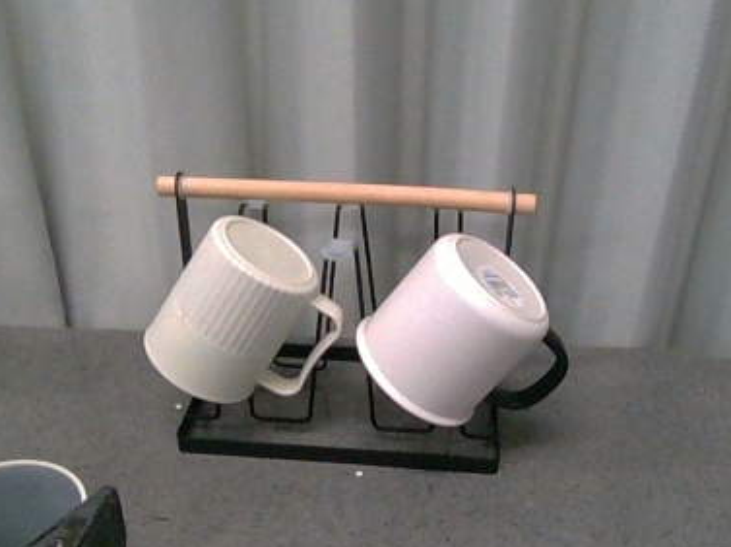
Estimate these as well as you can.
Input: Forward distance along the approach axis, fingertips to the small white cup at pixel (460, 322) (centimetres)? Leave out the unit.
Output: 31.3
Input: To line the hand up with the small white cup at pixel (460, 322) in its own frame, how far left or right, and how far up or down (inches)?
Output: right 1.8 and down 5.8
